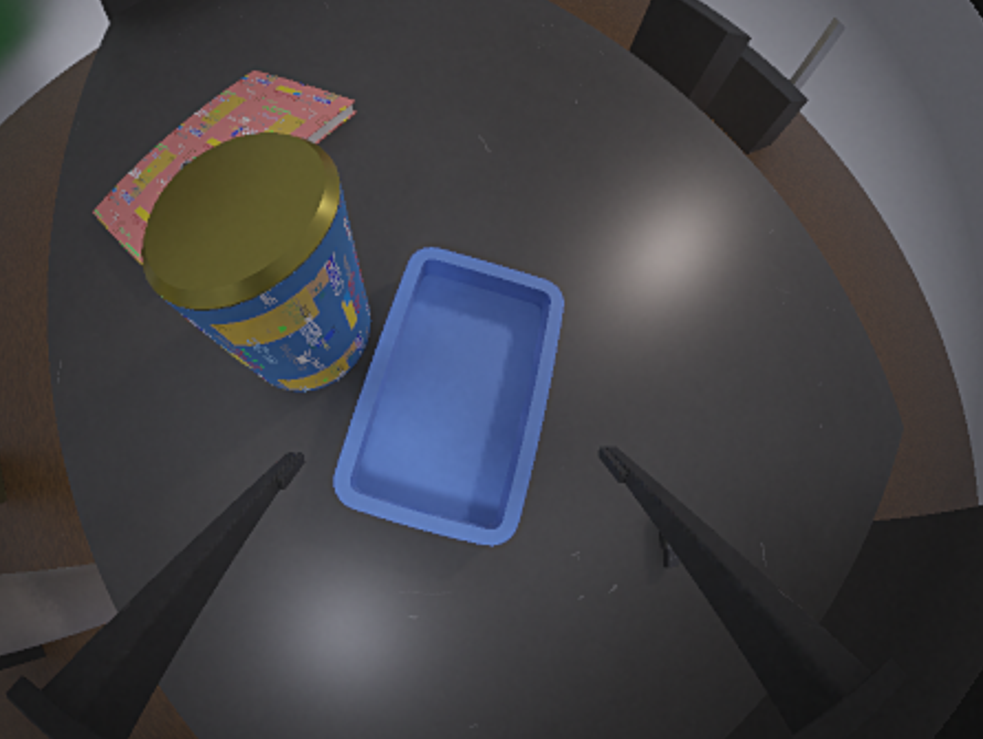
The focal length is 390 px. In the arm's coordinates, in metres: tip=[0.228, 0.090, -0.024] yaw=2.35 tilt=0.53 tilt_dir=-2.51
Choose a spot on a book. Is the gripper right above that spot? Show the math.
Book: pixel (212, 126)
Going straight down, the gripper lands at: (440, 465)
Error right in the image ≈ -0.191 m
Error up in the image ≈ 0.251 m
Image right, in the arm's axes = (cos(yaw), sin(yaw)) = (cos(2.35), sin(2.35)) = (-0.703, 0.711)
Image up, in the arm's axes = (-sin(yaw), cos(yaw)) = (-0.711, -0.703)
Move = error right × image right + error up × image up = -0.191 × (-0.703, 0.711) + 0.251 × (-0.711, -0.703) = (-0.044, -0.312) m
Target = tip + move = (0.228, 0.090) + (-0.044, -0.312) = (0.184, -0.222) m
Distance to move = √((-0.044)² + (-0.312)²) = 0.315 m
Lined up (within 0.02 m)? 0.315 ≥ 0.02, so no
